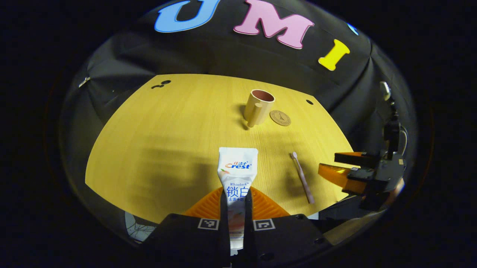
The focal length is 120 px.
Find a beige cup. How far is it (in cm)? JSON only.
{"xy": [261, 101], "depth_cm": 32.0}
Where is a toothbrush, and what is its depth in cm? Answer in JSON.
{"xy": [293, 155], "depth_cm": 32.5}
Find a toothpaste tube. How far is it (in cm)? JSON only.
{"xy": [237, 158], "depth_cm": 12.8}
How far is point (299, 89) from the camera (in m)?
0.658
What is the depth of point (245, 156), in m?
0.129
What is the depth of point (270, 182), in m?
0.267
